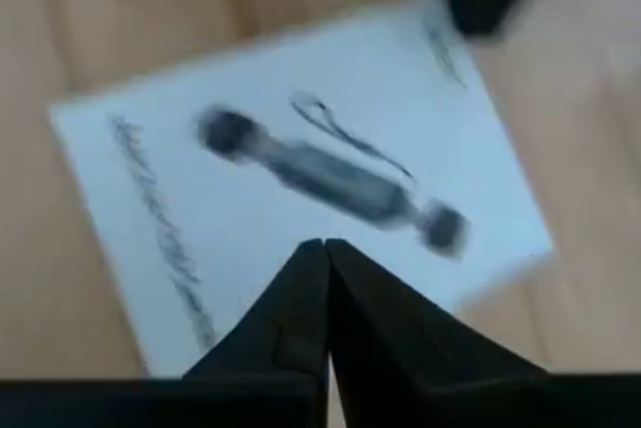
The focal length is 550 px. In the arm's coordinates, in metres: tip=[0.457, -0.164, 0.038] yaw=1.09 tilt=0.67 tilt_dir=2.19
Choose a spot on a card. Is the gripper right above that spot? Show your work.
Card: at (299, 192)
Going straight down, the gripper lands at: (266, 264)
Offset right in the image ~ 0.010 m
Offset up in the image ~ 0.019 m
Image right, in the arm's axes = (cos(yaw), sin(yaw)) = (cos(1.09), sin(1.09)) = (0.462, 0.887)
Image up, in the arm's axes = (-sin(yaw), cos(yaw)) = (-0.887, 0.462)
Move = offset right * image right + offset up * image up = 0.010 * (0.462, 0.887) + 0.019 * (-0.887, 0.462) = (-0.012, 0.018) m
Goal = tip + move = (0.457, -0.164) + (-0.012, 0.018) = (0.445, -0.146) m
Length of the move = sqrt((-0.012)**2 + 0.018**2) = 0.022 m
Lined up (within 0.02 m)? 0.022 >= 0.02, so no
